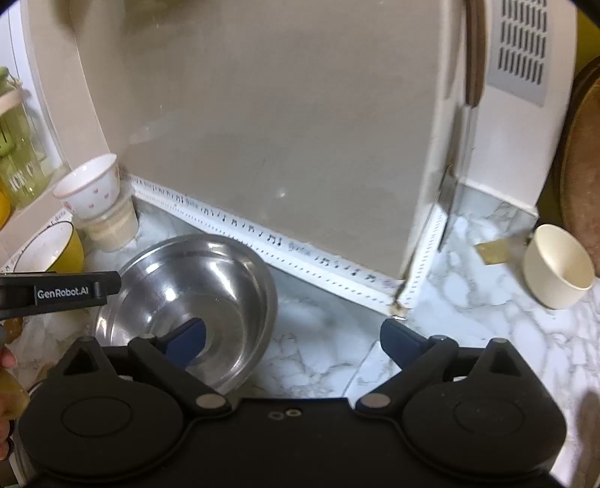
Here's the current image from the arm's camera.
Query: From where the camera sits, does the steel bowl located at column 187, row 288 lie nearer than point column 428, row 362? (Y/N)
Result: N
Query: From where the camera sits, does point column 98, row 333 lie nearer than point column 188, row 35? (Y/N)
Result: N
Query: From where the camera sits, does point column 402, row 360 lie nearer than point column 334, row 282? (Y/N)
Result: Y
Query: From where the camera sits, does point column 392, row 312 lie nearer than point column 515, row 212? (Y/N)
Result: Y
